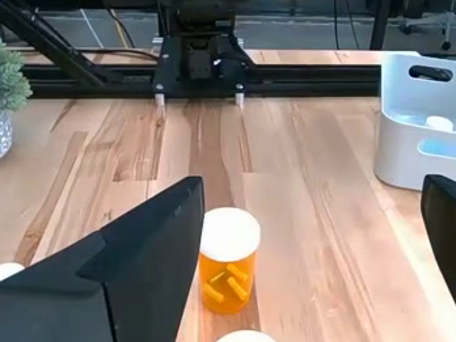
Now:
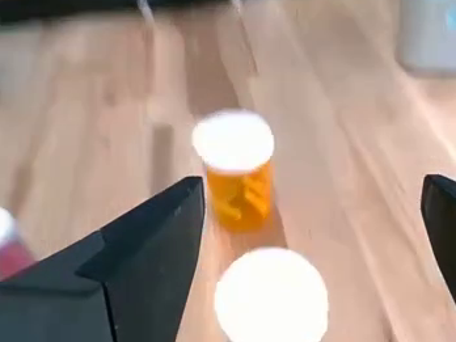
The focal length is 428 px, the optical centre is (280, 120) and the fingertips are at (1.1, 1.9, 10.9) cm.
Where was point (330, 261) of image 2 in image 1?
out of view
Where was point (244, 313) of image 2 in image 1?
out of view
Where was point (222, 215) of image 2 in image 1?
[205, 295]
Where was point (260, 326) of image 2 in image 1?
out of view
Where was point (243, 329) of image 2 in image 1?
out of view
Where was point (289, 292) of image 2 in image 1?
out of view
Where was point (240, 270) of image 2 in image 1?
out of view
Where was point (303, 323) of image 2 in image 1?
out of view
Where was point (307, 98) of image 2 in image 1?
[292, 197]
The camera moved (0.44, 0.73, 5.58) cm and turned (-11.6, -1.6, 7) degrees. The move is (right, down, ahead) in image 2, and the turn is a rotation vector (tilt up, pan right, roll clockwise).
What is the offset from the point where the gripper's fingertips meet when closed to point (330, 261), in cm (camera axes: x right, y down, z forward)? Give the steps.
In image 1: out of view, so can't triangulate
Depth by eye ≈ 25.7 cm
Right of the camera = (x - centre x) * depth / focal length = (330 - 280) * 25.7 / 428 = 3.0 cm
Down from the camera = (y - centre y) * depth / focal length = (261 - 120) * 25.7 / 428 = 8.5 cm
Offset = (right, down, depth) - fingertips = (3.0, 8.5, 25.7) - (1.1, 1.9, 10.9) = (1.9, 6.6, 14.8) cm
Between the fingers? no
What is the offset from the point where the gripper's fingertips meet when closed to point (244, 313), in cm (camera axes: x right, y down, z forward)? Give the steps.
In image 1: out of view, so can't triangulate
Depth by eye ≈ 16.9 cm
Right of the camera = (x - centre x) * depth / focal length = (244 - 280) * 16.9 / 428 = -1.4 cm
Down from the camera = (y - centre y) * depth / focal length = (313 - 120) * 16.9 / 428 = 7.6 cm
Offset = (right, down, depth) - fingertips = (-1.4, 7.6, 16.9) - (1.1, 1.9, 10.9) = (-2.5, 5.7, 6.0) cm
Between the fingers? no
